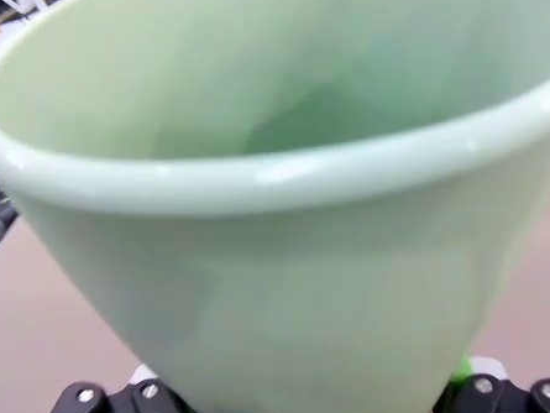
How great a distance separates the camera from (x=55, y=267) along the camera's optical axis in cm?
25.0

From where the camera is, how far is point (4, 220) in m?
0.46

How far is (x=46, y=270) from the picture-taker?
24.9 cm

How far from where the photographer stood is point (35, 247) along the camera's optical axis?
0.866 feet

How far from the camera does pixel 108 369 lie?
0.643 ft

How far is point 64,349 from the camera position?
207 mm

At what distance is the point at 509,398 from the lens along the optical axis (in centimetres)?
8.8

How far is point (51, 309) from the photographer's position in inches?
8.93

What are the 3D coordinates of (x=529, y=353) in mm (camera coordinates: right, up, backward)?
(111, -66, -169)

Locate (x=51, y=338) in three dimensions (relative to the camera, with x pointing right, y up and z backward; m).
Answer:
(-0.120, -0.070, -0.213)

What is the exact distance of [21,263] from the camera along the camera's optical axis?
256 millimetres

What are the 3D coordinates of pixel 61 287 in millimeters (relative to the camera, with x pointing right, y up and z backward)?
(-124, -47, -237)
